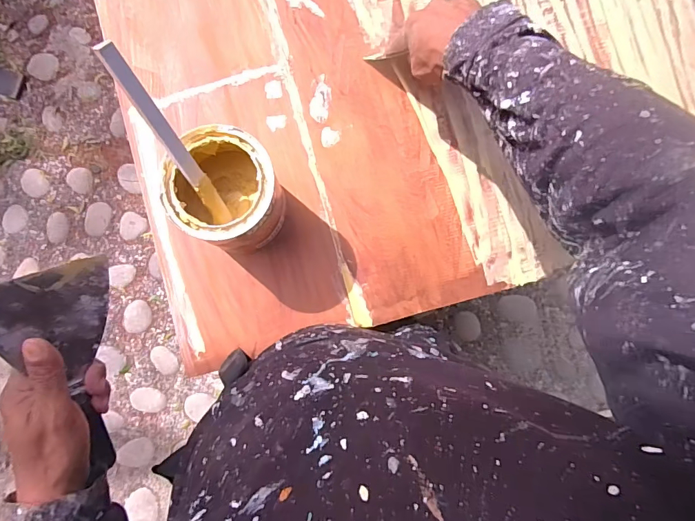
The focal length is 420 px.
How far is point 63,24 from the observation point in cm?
154.9

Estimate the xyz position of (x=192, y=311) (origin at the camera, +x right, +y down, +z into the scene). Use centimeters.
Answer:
(-19.1, 6.2, 49.7)

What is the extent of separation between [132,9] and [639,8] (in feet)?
2.140

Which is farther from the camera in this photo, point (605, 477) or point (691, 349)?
point (691, 349)

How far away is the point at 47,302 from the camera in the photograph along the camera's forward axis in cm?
30.5

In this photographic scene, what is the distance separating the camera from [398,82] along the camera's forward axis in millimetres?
535

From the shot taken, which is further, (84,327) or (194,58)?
(194,58)

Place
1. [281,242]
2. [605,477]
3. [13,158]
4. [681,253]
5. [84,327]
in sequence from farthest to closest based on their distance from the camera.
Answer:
[13,158] → [281,242] → [84,327] → [681,253] → [605,477]

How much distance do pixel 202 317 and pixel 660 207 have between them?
0.440 metres

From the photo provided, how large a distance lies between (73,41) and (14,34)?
0.880 feet

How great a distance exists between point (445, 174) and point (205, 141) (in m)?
0.292

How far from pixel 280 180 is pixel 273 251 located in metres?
0.090

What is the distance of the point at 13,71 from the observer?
1541mm

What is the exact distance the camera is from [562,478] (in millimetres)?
164

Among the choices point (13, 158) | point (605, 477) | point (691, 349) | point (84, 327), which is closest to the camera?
point (605, 477)

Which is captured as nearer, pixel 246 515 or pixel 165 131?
pixel 246 515

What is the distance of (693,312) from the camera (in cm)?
21.7

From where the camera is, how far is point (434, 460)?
0.619 ft

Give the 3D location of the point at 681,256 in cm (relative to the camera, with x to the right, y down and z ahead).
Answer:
(17.7, -0.2, 24.3)

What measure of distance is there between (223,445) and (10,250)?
1.663m

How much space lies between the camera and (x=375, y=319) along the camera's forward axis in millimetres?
509

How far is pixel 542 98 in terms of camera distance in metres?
0.339

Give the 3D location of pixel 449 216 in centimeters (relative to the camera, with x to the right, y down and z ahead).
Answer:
(12.3, -5.3, 52.6)
